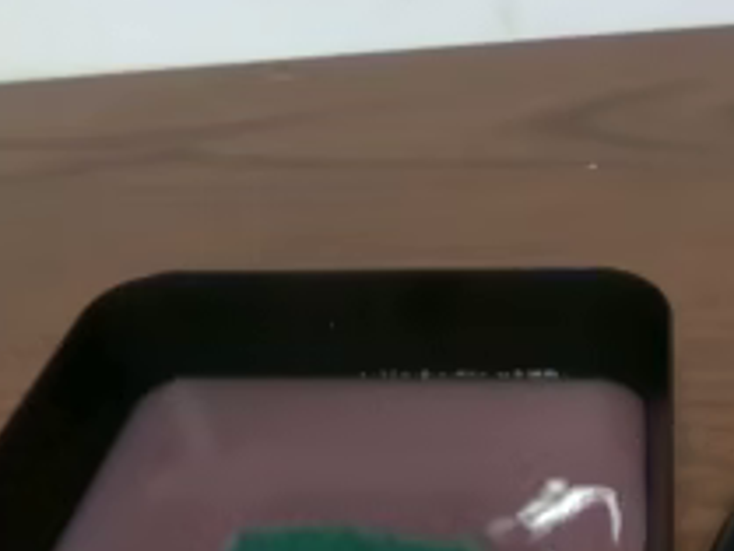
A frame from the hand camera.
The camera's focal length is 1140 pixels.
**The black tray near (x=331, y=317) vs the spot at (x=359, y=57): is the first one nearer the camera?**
Yep.

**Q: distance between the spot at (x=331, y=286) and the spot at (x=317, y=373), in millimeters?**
Roughly 36 millimetres.

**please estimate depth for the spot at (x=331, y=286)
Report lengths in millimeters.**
Roughly 372 millimetres.

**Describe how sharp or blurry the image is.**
Blurry and low-resolution

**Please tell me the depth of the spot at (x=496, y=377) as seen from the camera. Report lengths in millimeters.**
Roughly 376 millimetres.

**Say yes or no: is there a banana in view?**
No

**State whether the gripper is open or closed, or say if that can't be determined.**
Can't tell; gripper not clearly visible

